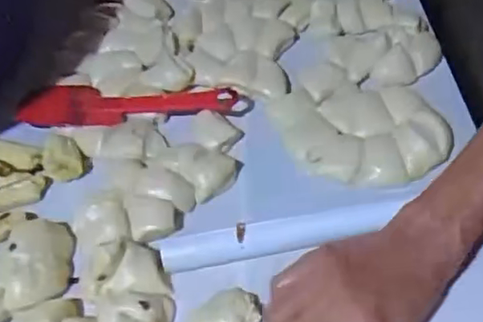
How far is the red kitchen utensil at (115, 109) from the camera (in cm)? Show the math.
Endpoints: (21, 106), (237, 102)
True size ≈ 19.5 cm
Size in the image = √((237 − 21)² + (106 − 102)²) = 216 px
Focal length ≈ 590 px
Distance from the camera = focal length × true size / size in the image = 590 × 19.5 / 216 = 53.3 cm
